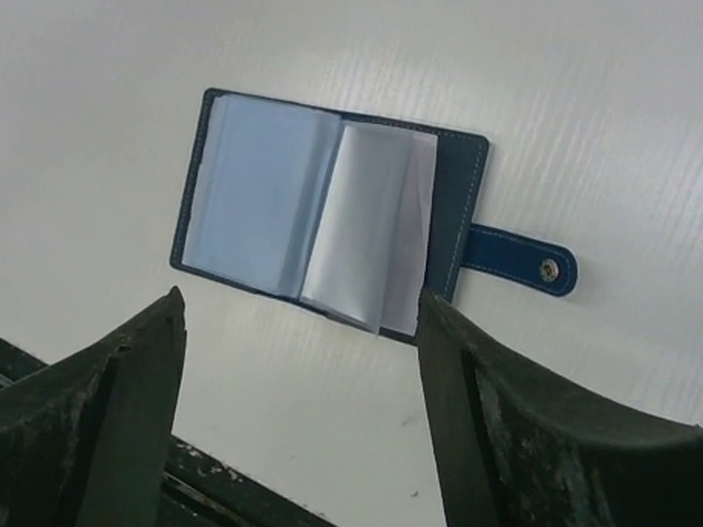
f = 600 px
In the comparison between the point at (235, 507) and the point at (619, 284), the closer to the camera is the point at (619, 284).
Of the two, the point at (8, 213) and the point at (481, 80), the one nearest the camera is the point at (481, 80).
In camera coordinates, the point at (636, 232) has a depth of 27 cm.
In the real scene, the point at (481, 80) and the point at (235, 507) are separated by 26 cm, point to point.
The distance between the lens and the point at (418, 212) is 29 cm.
